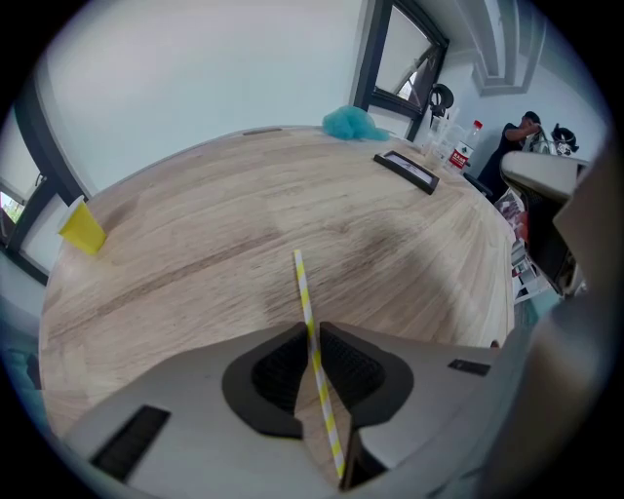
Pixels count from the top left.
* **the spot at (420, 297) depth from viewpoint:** 12.1 cm
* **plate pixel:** not in the image
